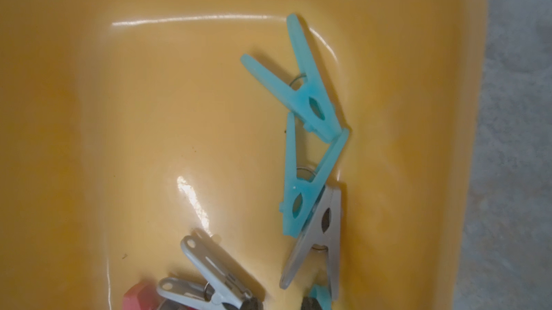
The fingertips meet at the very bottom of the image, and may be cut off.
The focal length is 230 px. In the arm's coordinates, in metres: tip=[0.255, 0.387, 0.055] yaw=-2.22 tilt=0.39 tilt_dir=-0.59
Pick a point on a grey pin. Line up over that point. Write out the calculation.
Grey pin: pixel (209, 279)
Going straight down, the gripper lands at: (282, 276)
Offset right in the picture ~ -0.036 m
Offset up in the picture ~ 0.000 m
Picture right, in the arm's axes = (cos(yaw), sin(yaw)) = (cos(-2.22), sin(-2.22)) = (-0.605, -0.797)
Picture up, in the arm's axes = (-sin(yaw), cos(yaw)) = (0.797, -0.605)
Move = offset right * picture right + offset up * picture up = -0.036 * (-0.605, -0.797) + 0.000 * (0.797, -0.605) = (0.022, 0.029) m
Target = tip + move = (0.255, 0.387) + (0.022, 0.029) = (0.277, 0.416) m
Length of the move = sqrt(0.022**2 + 0.029**2) = 0.036 m
Lined up before moving (within 0.02 m)? 0.036 >= 0.02, so no
